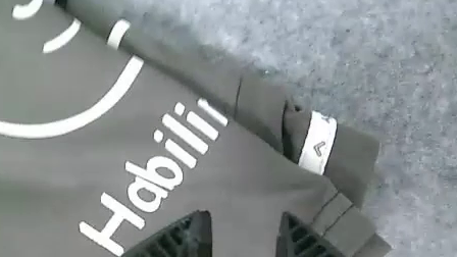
The physical length of the small white tag seen at (318,143) comes to roughly two centimetres.
Width-wise, the small white tag seen at (318,143) comes in at one centimetre.
In this image, the depth of the small white tag seen at (318,143) is roughly seventeen centimetres.
